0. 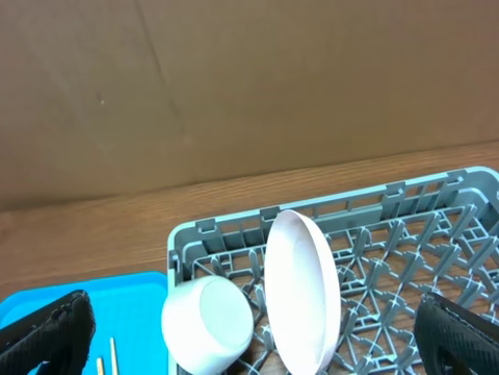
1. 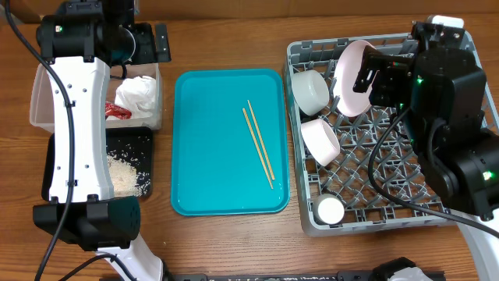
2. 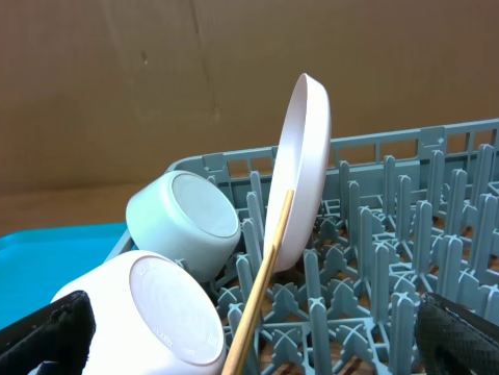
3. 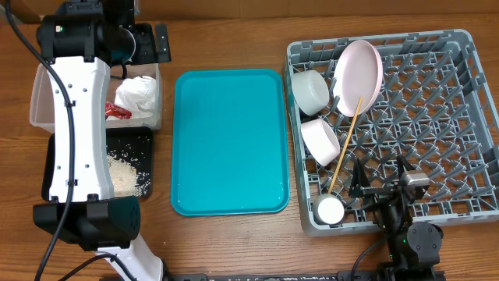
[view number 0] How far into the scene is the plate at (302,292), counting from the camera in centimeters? The scene depth at the plate at (302,292) is 41.1cm.
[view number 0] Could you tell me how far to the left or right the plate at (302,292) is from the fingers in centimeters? To line the gripper up with the plate at (302,292), it needs to move 6.0cm right.
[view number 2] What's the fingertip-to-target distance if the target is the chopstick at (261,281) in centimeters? Distance from the claw tips to the chopstick at (261,281) is estimated at 12.9cm.
